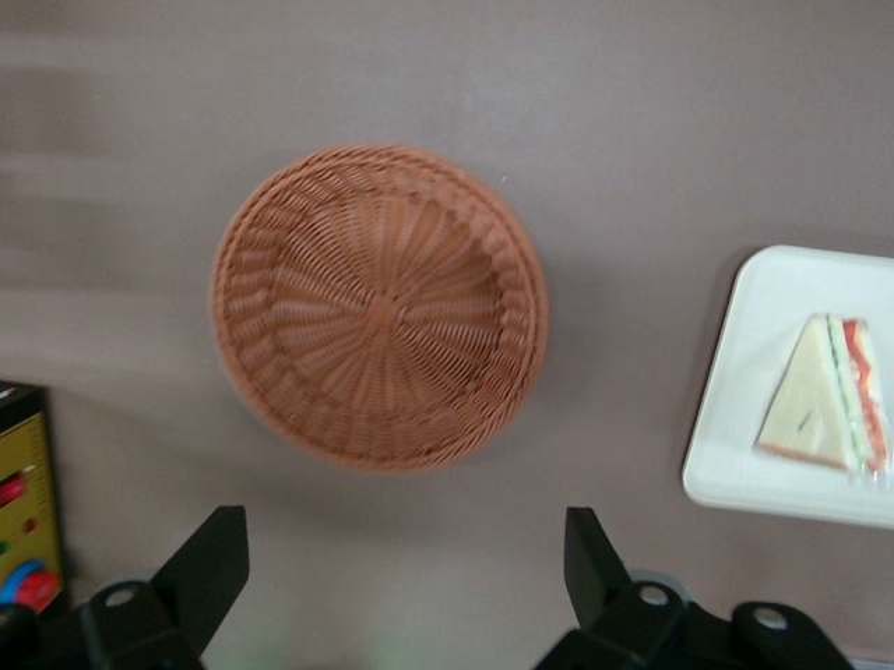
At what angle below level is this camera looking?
73°
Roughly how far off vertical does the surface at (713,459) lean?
87°
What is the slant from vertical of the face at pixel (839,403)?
89°
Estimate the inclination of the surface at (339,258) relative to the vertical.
90°
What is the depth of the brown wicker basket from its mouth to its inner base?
5 centimetres
